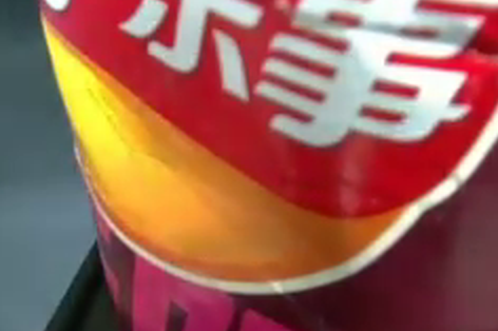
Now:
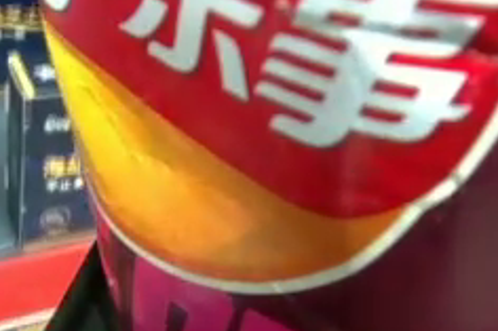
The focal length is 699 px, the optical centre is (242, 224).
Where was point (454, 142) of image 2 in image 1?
on the gripper
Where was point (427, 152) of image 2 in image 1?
on the gripper
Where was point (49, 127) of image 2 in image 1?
hidden
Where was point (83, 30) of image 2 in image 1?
on the gripper
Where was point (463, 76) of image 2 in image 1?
on the gripper
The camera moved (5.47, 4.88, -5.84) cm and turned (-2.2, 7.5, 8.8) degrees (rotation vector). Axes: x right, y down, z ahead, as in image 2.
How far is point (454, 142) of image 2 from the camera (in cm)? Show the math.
Match in image 1: it moves with the camera, so can't triangulate
Depth ~ 4.8 cm
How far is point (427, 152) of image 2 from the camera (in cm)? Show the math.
Match in image 1: it moves with the camera, so can't triangulate
Depth ~ 4.8 cm
